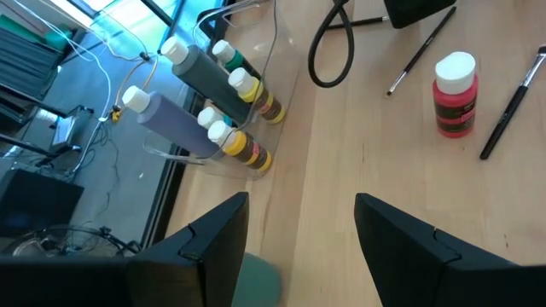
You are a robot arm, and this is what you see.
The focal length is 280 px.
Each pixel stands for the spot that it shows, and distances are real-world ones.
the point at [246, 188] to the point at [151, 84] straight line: 2.47 meters
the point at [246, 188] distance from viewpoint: 0.40 meters
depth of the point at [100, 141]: 2.58 meters
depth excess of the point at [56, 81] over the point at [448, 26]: 3.71 meters
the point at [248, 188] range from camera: 0.40 meters
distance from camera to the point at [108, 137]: 2.52 meters
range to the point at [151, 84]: 2.51 meters
